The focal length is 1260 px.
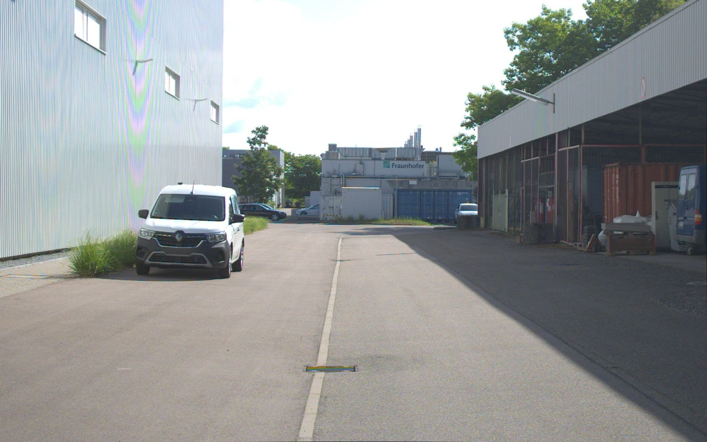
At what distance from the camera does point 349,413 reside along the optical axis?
31.2ft

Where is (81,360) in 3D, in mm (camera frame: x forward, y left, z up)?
(11926, 2544, -1351)

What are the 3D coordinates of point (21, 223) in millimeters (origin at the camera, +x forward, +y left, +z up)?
(26430, 6913, -132)

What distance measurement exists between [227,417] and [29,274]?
1490cm

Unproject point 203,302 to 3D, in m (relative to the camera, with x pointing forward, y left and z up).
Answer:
(18.92, 2.22, -1.27)

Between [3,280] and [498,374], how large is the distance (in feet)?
40.2

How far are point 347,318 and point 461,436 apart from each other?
29.1 feet

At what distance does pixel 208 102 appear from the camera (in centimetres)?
5866

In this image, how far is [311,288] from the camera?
2226 centimetres

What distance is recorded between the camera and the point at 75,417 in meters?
8.87

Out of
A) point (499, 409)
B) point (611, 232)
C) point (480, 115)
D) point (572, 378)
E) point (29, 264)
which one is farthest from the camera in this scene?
point (480, 115)

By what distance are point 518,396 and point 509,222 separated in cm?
5317

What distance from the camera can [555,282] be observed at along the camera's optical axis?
2316 cm

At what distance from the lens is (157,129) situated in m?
43.9

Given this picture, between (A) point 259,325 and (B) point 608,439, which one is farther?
(A) point 259,325

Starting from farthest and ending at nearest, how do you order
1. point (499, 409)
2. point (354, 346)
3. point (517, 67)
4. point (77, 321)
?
point (517, 67)
point (77, 321)
point (354, 346)
point (499, 409)

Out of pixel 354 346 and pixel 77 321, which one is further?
pixel 77 321

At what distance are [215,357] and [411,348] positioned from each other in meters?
2.18

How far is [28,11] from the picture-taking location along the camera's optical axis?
26.8 meters

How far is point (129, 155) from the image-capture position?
38.7 metres

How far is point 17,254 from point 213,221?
4.74 metres

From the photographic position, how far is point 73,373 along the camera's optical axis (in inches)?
438

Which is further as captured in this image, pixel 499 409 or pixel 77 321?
pixel 77 321
